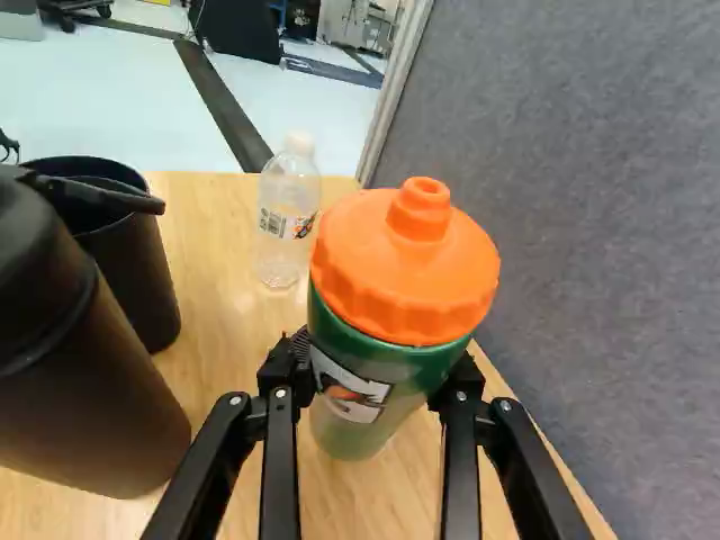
The range from the camera to the wooden bench at (221, 293) is 13.4 inches.
The estimated depth of the grey partition at (575, 203) from the camera is 11.7 inches.
From the viewpoint of this photo, the green bottle at (357, 397) is 4.2 inches away.
The camera depth at the black flask at (79, 371) is 3.8 inches.
The range from the camera to the point at (87, 235) is 6.0 inches.
The range from the camera to the point at (514, 158) is 13.6 inches.
